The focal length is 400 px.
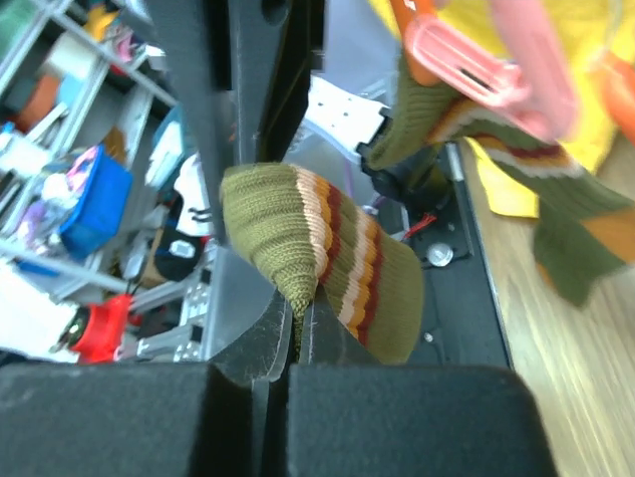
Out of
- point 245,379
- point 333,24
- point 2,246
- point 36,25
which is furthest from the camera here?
point 36,25

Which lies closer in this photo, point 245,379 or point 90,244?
point 245,379

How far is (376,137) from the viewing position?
415 millimetres

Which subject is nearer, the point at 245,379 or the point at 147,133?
the point at 245,379

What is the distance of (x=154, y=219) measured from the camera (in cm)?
228.2

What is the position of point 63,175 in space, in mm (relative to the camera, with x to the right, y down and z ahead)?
(-1066, -265, 1645)

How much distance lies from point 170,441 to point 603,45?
0.50 metres

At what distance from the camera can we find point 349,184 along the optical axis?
63.8 centimetres

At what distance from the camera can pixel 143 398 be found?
0.03 meters

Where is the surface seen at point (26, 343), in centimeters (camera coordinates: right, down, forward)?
(-59.9, 21.7, 80.4)

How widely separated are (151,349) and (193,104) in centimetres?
74.0

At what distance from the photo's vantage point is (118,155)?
2111mm

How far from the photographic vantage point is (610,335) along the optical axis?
1.117ft

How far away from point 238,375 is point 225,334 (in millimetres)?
637

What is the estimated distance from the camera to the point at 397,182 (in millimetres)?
426

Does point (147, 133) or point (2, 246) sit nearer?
point (2, 246)

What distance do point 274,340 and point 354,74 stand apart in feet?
2.27

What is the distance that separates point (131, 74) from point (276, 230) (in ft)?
8.01

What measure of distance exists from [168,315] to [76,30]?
1.92 m

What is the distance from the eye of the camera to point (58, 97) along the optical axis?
2.02 m

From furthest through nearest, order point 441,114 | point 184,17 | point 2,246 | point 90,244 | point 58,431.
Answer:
point 90,244, point 2,246, point 441,114, point 184,17, point 58,431

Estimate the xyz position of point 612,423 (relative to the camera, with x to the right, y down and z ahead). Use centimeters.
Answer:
(24.1, 15.1, 31.6)

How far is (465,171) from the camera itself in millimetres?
508
